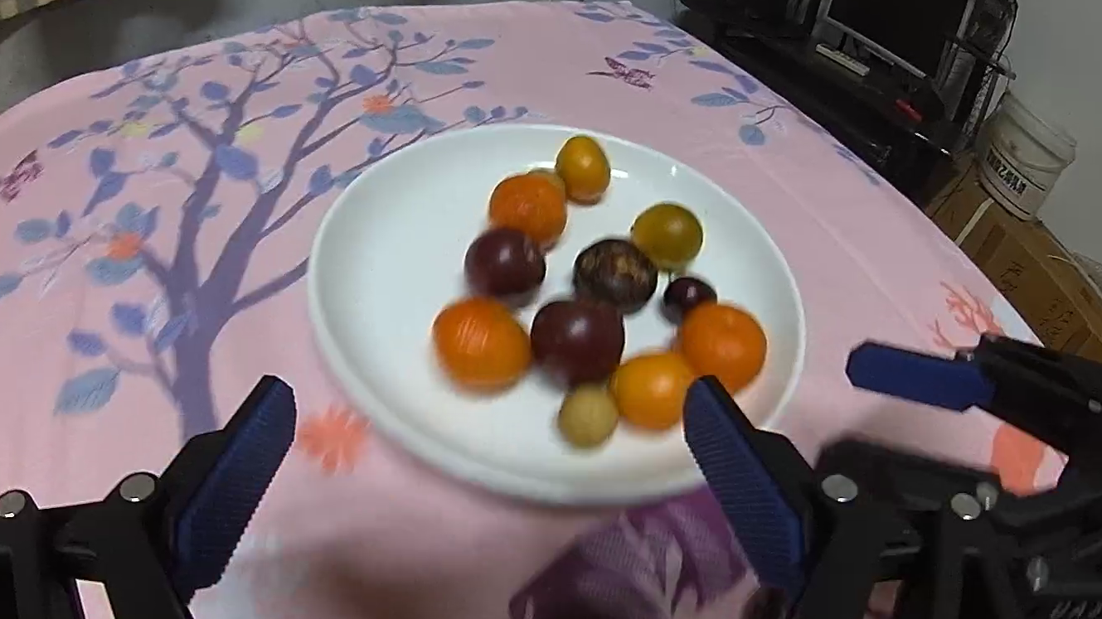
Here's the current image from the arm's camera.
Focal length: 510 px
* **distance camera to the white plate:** 245 mm
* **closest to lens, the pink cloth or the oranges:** The oranges
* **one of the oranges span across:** 37 mm
